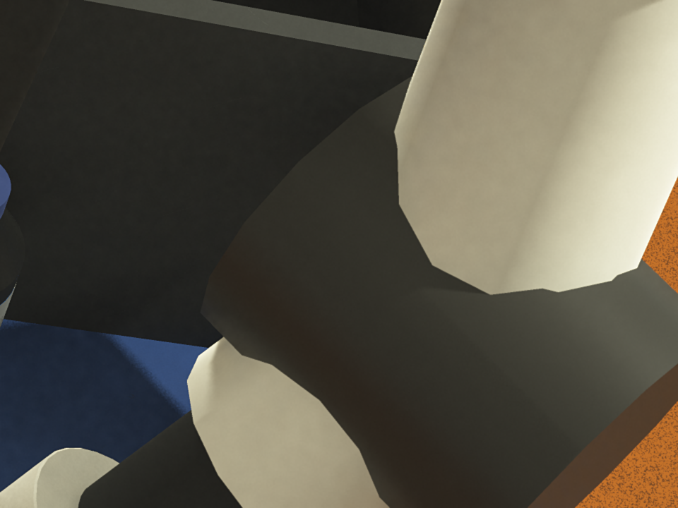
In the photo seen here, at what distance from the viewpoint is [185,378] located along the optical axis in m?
1.088

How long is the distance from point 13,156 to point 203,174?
0.264 ft

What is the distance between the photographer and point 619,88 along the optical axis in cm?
59.3

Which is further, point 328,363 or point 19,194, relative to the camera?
point 19,194

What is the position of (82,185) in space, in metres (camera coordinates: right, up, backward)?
(-0.109, 0.029, -0.998)

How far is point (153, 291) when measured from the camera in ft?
3.488

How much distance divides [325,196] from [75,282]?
0.443 metres

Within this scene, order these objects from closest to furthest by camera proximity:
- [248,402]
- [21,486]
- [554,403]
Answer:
1. [554,403]
2. [248,402]
3. [21,486]

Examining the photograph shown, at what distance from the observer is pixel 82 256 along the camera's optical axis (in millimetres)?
1039

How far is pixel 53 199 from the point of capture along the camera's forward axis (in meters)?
1.005

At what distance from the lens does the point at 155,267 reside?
1.049m

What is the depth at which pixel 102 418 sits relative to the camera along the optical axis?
1.061 m

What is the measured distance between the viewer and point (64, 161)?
984 millimetres

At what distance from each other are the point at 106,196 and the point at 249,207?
6.2 centimetres

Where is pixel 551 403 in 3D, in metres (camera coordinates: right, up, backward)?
(0.055, -0.039, -0.609)

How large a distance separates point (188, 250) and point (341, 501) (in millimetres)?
400

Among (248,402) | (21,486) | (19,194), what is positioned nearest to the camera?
(248,402)

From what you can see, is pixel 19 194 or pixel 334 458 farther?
pixel 19 194

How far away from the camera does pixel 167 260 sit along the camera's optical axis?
3.427ft

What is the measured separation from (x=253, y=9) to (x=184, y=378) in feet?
0.736

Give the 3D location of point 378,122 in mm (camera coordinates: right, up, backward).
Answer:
(11, 36, -635)

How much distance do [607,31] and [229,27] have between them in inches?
13.97

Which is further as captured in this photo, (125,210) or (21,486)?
(125,210)
